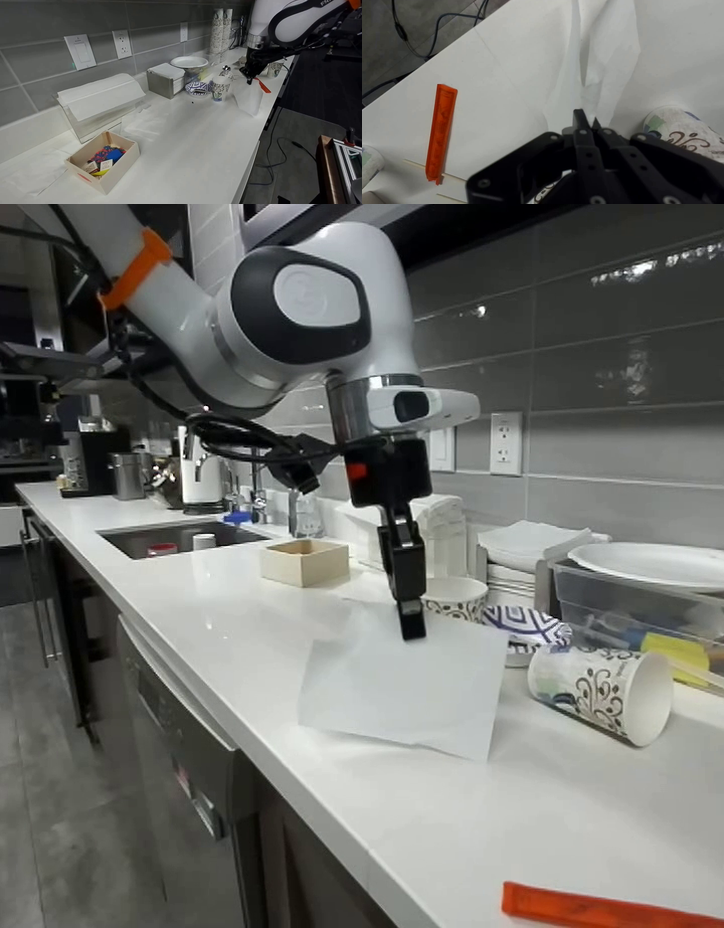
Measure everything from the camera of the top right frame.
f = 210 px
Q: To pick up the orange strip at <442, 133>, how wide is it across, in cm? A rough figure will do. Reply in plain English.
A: Around 3 centimeters across.
